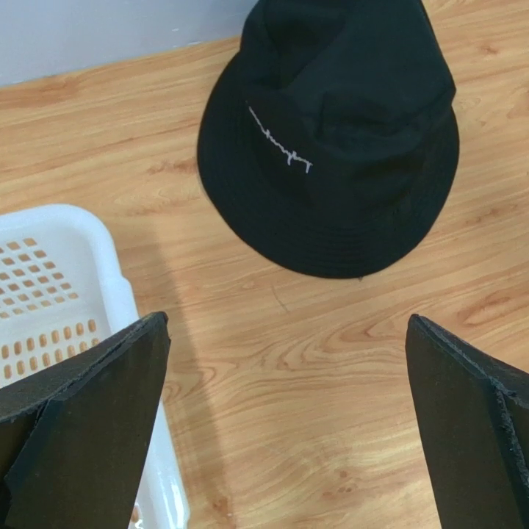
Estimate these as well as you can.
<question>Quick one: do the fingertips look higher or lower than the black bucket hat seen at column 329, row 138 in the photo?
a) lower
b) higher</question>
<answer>a</answer>
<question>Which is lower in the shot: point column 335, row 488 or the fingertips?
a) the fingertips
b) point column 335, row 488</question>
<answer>b</answer>
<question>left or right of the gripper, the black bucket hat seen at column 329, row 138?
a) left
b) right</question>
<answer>b</answer>
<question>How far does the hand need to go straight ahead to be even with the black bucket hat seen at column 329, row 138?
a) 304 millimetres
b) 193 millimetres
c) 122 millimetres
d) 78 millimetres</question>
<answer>b</answer>
